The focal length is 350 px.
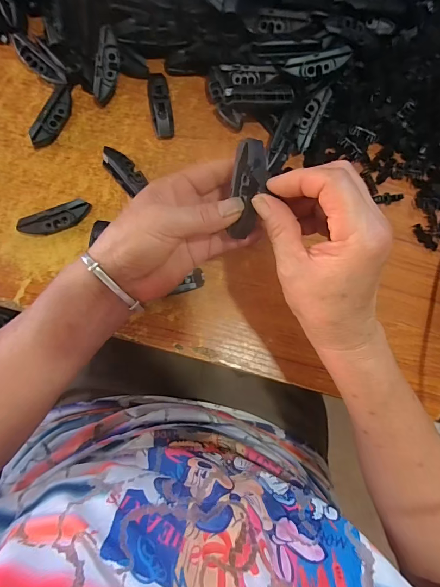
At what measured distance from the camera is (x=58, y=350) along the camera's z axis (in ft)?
0.844

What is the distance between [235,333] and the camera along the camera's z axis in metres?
0.364

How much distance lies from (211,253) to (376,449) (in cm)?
19.9

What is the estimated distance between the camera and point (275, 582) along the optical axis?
193 millimetres

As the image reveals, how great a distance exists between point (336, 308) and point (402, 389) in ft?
0.280

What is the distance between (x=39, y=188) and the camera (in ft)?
1.197

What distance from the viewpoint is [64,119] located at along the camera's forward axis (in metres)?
0.365

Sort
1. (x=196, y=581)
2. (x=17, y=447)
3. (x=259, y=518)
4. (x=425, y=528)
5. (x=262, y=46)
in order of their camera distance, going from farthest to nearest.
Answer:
(x=262, y=46)
(x=17, y=447)
(x=425, y=528)
(x=259, y=518)
(x=196, y=581)

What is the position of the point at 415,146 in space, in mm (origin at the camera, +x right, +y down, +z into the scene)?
(223, -168, 399)

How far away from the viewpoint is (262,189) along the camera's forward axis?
0.245m

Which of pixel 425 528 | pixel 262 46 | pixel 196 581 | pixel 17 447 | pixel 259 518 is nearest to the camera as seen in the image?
pixel 196 581

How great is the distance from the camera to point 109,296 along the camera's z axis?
25.8cm

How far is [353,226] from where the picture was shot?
207 mm

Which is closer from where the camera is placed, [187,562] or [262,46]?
[187,562]

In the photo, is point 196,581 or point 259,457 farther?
point 259,457

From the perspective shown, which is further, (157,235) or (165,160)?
(165,160)

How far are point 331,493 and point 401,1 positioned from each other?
1.889ft

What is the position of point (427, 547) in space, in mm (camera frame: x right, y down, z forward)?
(151, 185, 255)

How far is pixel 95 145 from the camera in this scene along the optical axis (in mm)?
374

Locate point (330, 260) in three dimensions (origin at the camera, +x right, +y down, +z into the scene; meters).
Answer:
(0.068, -0.021, 0.216)

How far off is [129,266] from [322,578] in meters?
0.228

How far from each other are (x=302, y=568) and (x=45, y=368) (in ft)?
0.702

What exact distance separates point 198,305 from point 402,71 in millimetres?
337
